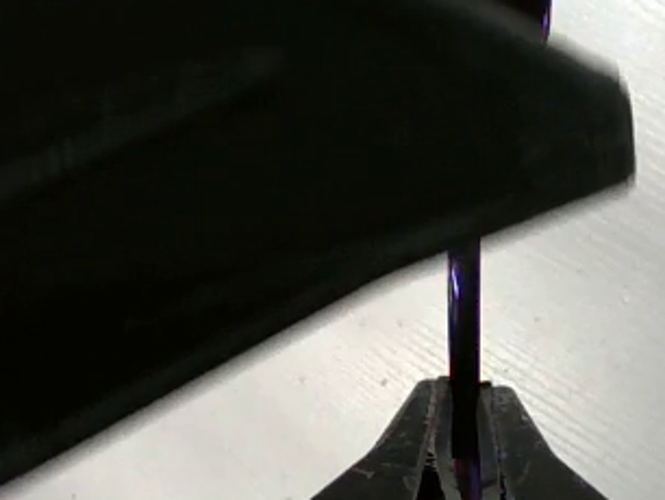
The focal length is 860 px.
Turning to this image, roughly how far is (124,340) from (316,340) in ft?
0.913

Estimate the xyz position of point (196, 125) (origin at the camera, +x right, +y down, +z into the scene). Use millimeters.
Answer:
(-11, -10, 72)

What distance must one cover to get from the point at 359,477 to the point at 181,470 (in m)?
0.322

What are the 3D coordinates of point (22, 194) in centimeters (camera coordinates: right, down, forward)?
(-2.5, -0.4, 7.3)

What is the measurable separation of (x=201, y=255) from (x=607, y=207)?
9.26 inches

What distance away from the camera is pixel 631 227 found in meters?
0.284

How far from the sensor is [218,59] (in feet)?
0.229

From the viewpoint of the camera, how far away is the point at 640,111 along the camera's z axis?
11.03 inches

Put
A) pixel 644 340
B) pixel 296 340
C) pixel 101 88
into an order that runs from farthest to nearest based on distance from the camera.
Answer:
pixel 296 340, pixel 644 340, pixel 101 88

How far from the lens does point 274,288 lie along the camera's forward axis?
82mm

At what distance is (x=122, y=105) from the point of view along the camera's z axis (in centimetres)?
7.1

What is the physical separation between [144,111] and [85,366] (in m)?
0.025

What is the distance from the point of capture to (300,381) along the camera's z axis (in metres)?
0.363

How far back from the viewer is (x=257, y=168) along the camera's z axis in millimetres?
75

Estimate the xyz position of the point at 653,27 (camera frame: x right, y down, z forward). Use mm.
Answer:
(107, -75, 276)

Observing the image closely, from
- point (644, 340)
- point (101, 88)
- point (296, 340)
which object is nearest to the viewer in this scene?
point (101, 88)

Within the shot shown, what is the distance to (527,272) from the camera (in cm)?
30.6

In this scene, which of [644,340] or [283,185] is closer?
[283,185]

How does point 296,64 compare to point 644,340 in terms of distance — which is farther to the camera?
point 644,340

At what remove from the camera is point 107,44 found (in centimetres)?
6.8

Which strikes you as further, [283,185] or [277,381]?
[277,381]

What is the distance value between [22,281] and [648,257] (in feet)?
0.800
